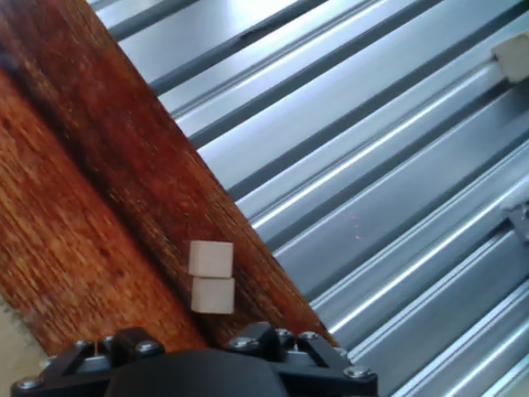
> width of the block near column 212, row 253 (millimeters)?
23 millimeters
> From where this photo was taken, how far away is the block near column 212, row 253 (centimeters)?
26.5 centimeters
